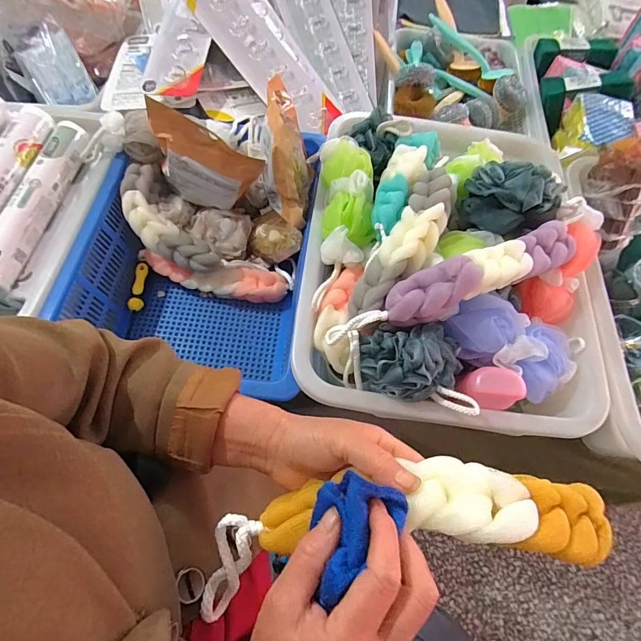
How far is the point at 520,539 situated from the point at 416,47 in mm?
1035

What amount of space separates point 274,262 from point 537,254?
0.418m

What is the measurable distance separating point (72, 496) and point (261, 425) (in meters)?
0.140

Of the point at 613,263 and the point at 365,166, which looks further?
the point at 613,263

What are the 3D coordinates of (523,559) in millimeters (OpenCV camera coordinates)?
(503, 592, 940)

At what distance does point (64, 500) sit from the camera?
0.201 m

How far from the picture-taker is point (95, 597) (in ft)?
0.624

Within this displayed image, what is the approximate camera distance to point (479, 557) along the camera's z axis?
94.0cm

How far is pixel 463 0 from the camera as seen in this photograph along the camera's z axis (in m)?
1.066

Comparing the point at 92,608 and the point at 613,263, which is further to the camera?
the point at 613,263

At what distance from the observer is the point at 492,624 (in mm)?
888

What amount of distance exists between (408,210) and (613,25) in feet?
3.174

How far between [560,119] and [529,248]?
52.2cm

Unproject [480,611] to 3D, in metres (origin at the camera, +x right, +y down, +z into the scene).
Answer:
(0.380, 0.688, 0.897)

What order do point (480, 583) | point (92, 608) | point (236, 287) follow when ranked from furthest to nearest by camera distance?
point (480, 583)
point (236, 287)
point (92, 608)

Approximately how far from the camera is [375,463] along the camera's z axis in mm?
266

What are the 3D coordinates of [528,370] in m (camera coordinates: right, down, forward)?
(0.260, 0.063, 0.477)

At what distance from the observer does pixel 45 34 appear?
772 mm

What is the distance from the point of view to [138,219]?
2.039 feet

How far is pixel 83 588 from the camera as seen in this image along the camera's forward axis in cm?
18.6

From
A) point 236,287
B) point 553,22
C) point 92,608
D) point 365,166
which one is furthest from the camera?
point 553,22

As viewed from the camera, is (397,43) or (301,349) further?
(397,43)

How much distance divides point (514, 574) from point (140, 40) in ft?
4.852
